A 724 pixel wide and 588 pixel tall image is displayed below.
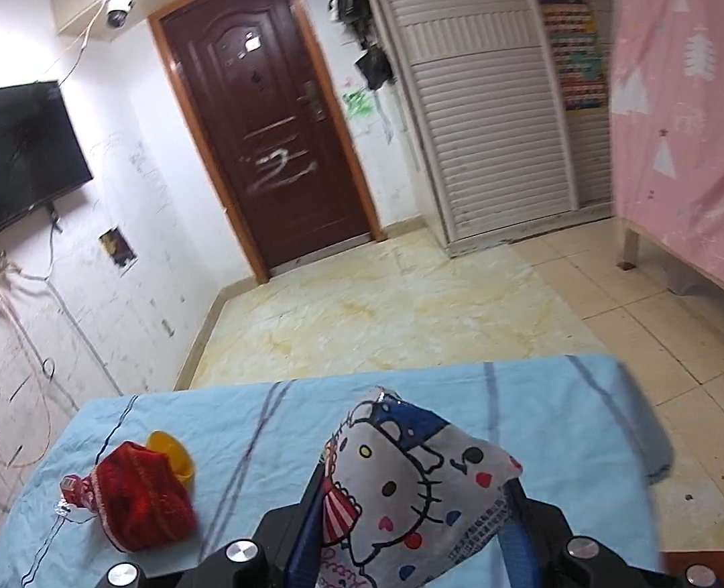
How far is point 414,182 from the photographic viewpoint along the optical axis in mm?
2439

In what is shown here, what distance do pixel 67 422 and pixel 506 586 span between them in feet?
4.722

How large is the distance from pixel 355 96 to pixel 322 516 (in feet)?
8.350

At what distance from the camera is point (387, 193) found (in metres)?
2.611

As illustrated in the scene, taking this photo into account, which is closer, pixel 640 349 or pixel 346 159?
pixel 640 349

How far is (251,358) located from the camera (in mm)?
1968

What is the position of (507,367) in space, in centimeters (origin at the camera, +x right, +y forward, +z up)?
(9.4, 25.2, -4.6)

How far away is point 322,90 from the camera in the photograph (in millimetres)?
2302

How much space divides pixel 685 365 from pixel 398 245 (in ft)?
5.917

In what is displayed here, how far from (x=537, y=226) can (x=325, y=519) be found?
226.3 cm

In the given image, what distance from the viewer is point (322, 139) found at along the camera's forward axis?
2.451 meters

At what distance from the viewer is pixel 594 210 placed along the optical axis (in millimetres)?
2054

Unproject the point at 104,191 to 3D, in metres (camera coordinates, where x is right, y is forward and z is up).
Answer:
(-1.270, 1.700, 0.559)

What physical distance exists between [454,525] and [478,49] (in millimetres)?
2088

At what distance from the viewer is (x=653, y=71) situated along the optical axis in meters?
1.029

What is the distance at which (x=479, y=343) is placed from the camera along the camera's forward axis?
1481 millimetres

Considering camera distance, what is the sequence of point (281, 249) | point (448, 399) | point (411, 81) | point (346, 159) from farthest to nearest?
point (281, 249) → point (346, 159) → point (411, 81) → point (448, 399)

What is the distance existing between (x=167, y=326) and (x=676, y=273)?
7.879 feet

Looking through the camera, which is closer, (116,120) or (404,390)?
(404,390)

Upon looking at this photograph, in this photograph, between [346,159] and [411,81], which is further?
[346,159]

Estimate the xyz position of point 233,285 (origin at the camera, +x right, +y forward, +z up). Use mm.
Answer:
(-898, 2791, 83)

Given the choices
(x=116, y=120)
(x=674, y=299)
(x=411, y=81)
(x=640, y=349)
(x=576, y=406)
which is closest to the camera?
(x=576, y=406)

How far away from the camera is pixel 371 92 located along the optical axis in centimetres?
229.0
